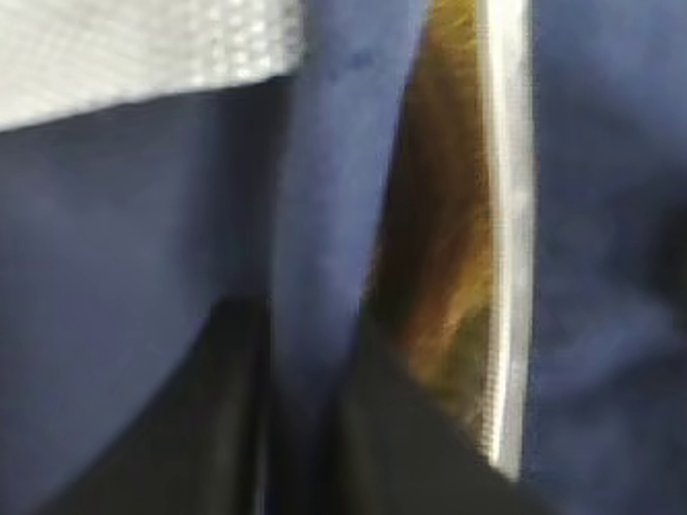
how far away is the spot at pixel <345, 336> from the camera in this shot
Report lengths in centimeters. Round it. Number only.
10

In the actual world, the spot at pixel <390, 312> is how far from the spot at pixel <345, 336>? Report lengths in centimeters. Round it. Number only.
5

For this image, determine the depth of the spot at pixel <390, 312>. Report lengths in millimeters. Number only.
153

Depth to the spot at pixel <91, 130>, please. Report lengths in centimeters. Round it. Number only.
13

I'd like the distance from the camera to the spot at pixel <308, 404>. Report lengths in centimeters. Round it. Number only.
10

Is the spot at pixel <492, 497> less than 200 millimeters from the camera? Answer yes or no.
yes

